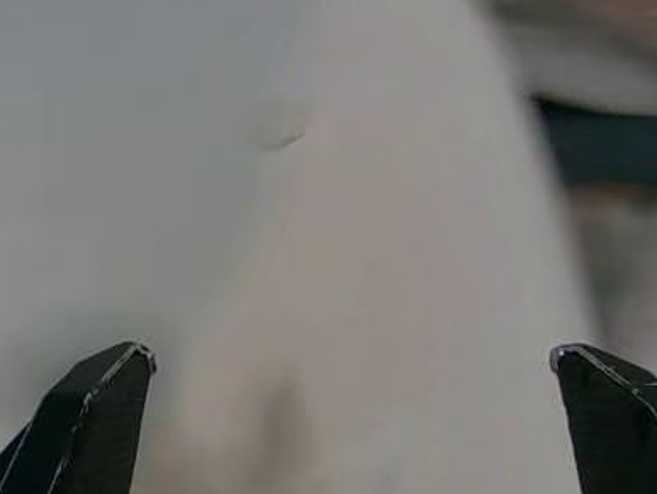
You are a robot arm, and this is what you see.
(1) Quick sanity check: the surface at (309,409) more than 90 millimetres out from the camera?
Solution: yes
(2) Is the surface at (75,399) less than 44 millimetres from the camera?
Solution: no
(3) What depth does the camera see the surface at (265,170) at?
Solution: Roughly 245 millimetres from the viewpoint.
